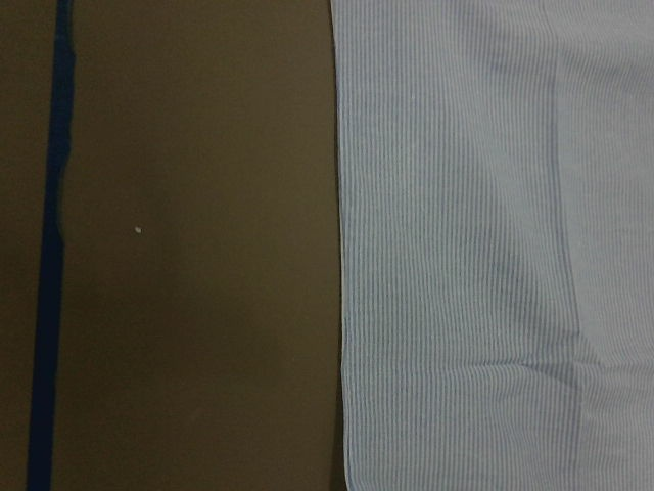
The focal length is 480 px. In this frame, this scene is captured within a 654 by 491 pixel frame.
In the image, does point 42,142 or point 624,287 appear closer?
point 42,142

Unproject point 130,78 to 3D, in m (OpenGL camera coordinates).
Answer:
(-0.097, 0.084, -0.235)

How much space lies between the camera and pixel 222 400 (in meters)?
0.234

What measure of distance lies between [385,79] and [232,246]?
0.401 feet

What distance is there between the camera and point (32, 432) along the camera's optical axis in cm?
21.5

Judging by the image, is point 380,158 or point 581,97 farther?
point 581,97

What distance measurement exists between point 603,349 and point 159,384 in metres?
0.244

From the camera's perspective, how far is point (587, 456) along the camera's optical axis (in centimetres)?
26.8

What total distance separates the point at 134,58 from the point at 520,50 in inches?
8.29

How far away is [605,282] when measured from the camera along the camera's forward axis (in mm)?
278

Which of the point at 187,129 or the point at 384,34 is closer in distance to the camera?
the point at 187,129

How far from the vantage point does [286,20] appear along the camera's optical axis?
0.830 ft

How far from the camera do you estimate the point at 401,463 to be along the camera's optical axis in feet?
0.817

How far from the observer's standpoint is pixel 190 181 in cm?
23.8

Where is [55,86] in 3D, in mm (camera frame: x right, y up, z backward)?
(-131, 78, -228)

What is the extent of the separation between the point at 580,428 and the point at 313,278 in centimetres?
17.4

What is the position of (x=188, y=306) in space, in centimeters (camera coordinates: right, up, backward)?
(-6.8, -2.8, -23.4)

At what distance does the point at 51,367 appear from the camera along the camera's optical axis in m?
0.219

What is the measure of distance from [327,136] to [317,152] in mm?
11

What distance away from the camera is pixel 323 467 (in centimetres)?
24.2

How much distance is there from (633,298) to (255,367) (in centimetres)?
22.3

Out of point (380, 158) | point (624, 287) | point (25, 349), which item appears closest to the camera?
point (25, 349)

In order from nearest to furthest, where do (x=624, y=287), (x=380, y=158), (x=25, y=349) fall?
(x=25, y=349) → (x=380, y=158) → (x=624, y=287)
